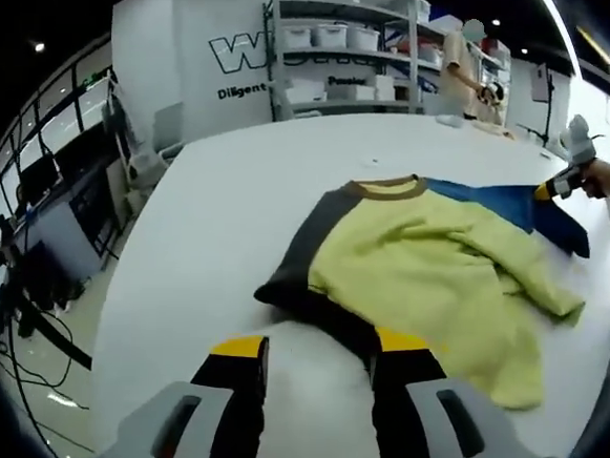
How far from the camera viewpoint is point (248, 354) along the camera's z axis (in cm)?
8.2

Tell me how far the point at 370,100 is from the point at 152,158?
7.290ft

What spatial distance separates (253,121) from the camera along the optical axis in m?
2.218

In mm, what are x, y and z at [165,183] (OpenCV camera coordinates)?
(-342, -113, 460)

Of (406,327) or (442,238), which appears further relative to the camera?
(442,238)

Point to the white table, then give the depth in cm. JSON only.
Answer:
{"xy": [235, 192], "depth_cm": 36.4}

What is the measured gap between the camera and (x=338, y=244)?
222 mm

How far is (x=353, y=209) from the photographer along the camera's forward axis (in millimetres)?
279

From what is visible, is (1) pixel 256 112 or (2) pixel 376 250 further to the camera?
(1) pixel 256 112

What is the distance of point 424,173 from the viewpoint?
1.234ft

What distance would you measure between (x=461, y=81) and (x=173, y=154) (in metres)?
2.192

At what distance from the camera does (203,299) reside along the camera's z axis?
0.634 ft

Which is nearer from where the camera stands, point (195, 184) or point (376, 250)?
point (376, 250)

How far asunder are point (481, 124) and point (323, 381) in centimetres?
147.6

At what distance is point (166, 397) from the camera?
46 millimetres

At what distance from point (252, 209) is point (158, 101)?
213.2 cm

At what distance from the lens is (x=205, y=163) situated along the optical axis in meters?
0.523

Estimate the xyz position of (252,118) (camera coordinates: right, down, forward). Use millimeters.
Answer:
(-584, -1219, 2194)
